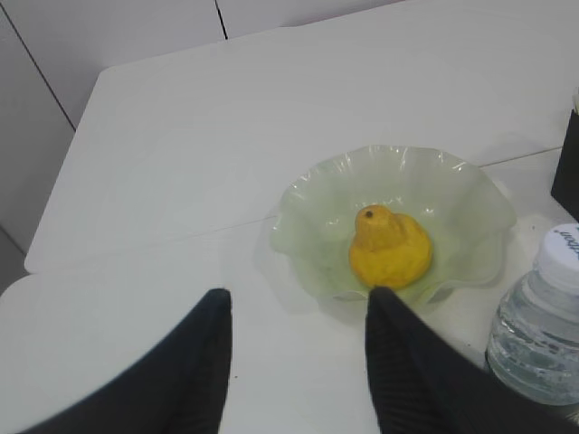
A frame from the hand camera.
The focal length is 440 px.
Estimate how far the plate at (298, 203) sits to the left or right of the gripper tips.

0.2 inches to the right.

How much more forward travel do the fingers need to be level with the plate at (298, 203)?

Approx. 13.3 inches.

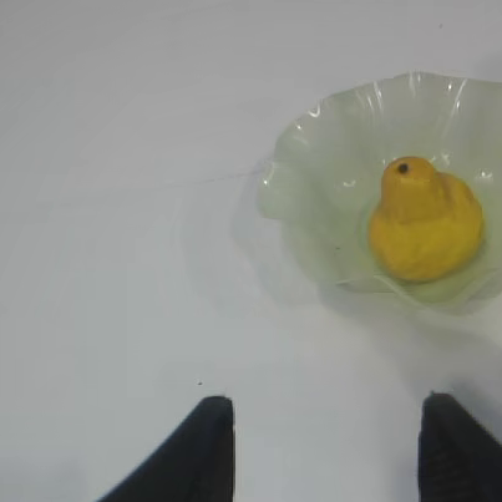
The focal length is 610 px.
Estimate how far the ruffled green plate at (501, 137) sits to the left or right of the gripper tips.

5.2 inches to the right.

How much more forward travel do the fingers need to be level with the yellow pear?

Approx. 10.0 inches.

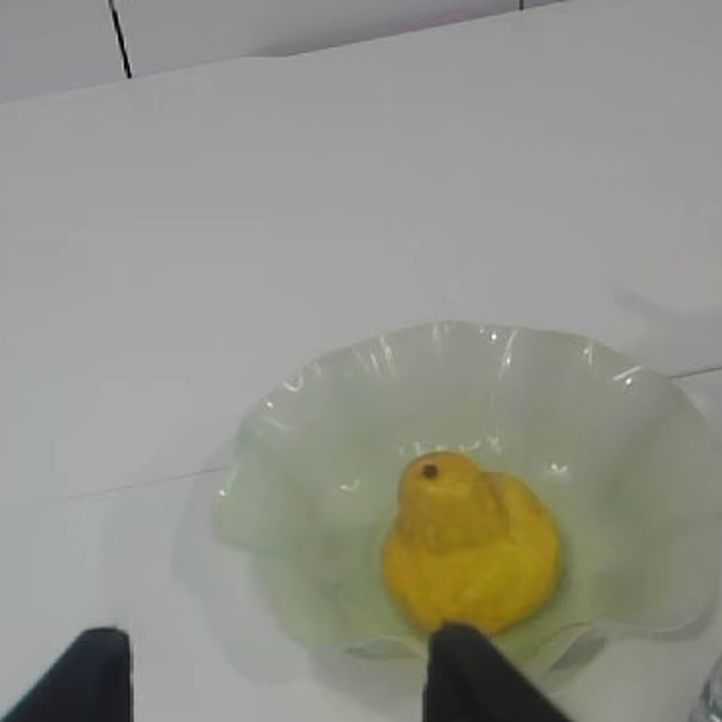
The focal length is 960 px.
Estimate how far the green plate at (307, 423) sits to the left or right of the gripper tips.

0.8 inches to the right.

How much more forward travel do the fingers need to be level with the green plate?

Approx. 13.8 inches.

